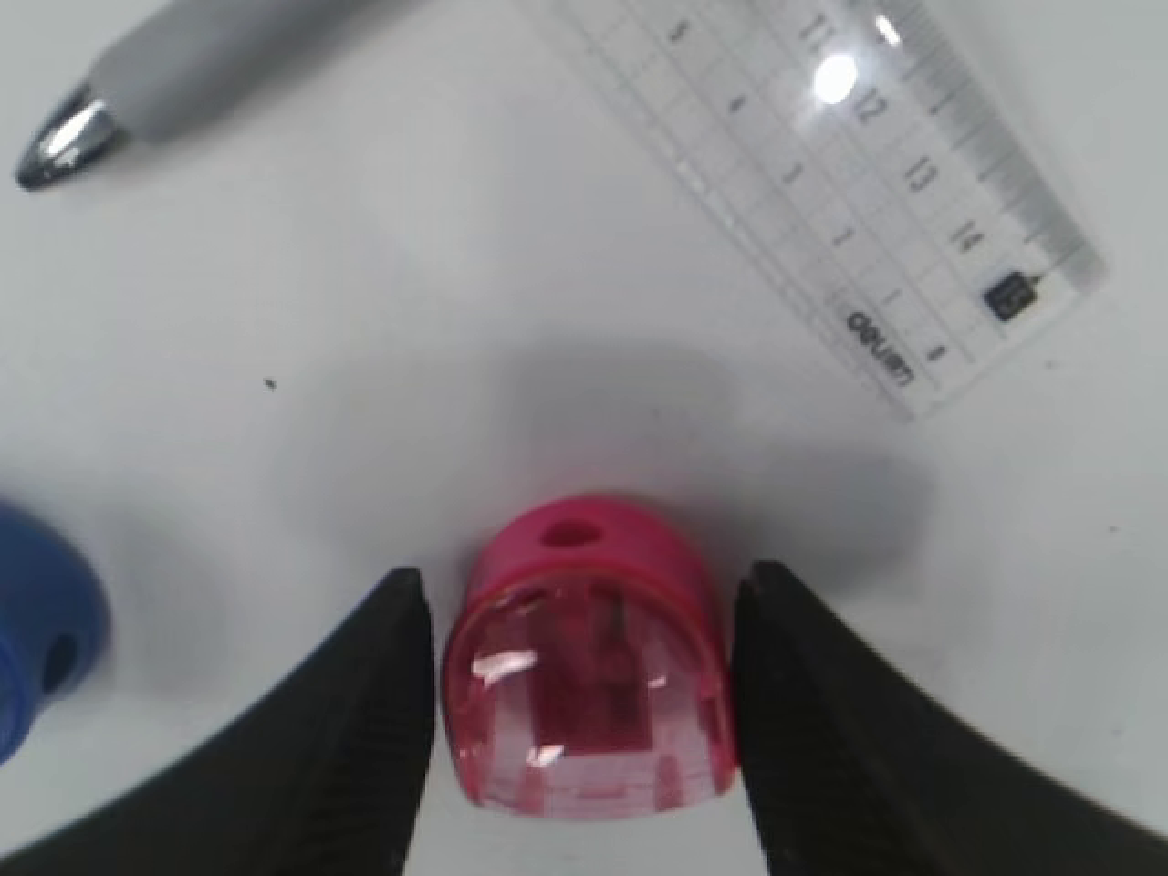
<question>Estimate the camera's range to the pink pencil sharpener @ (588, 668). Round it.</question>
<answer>Roughly 0.11 meters.</answer>
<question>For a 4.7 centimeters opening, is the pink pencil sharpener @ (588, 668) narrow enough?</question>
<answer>Yes</answer>
